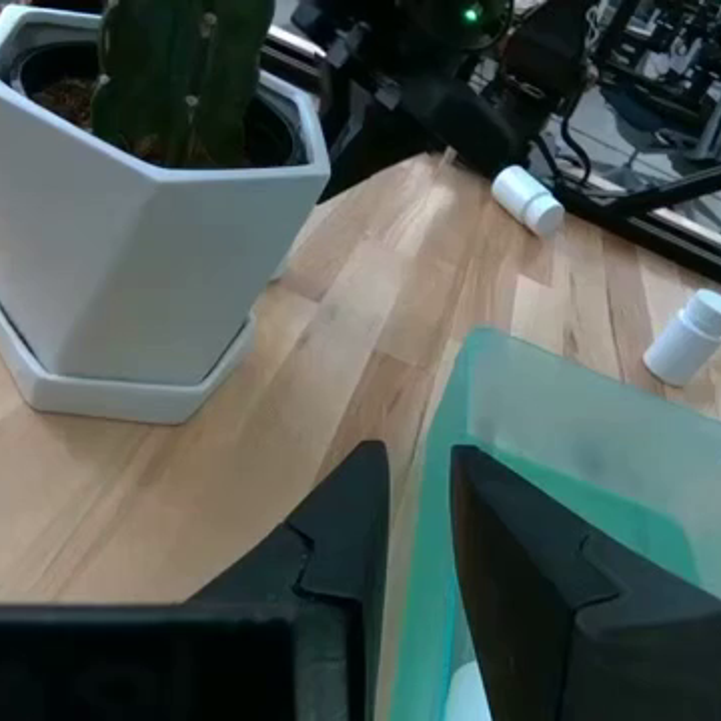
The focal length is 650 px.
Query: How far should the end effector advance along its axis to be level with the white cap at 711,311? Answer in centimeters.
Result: 35.8 cm
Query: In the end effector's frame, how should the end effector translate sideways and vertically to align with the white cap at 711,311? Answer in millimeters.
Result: right: 239 mm, down: 67 mm
